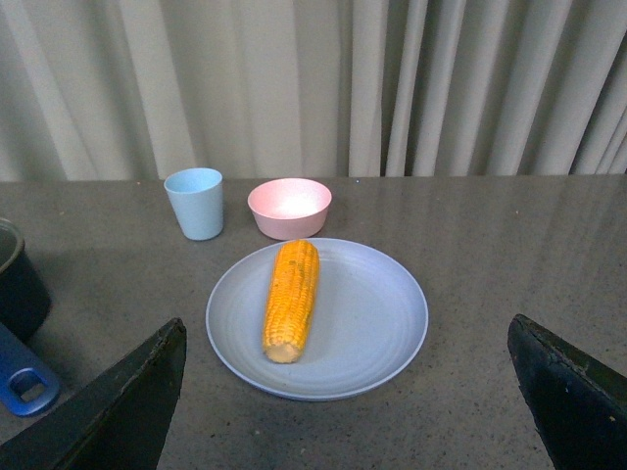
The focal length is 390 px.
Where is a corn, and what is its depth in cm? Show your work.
Position in the image: (291, 299)
Endpoints: (267, 297), (313, 305)
Size in pixels = √((313 − 267)² + (305 − 297)²) = 47 px
Real size ≈ 4.7 cm
Distance = focal length × real size ÷ size in pixels = 390 × 4.7 ÷ 47 = 39.0 cm
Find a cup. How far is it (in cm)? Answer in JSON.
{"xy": [195, 203], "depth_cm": 50.8}
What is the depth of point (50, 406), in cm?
24.8
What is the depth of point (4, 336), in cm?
28.8
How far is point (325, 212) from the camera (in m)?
0.549
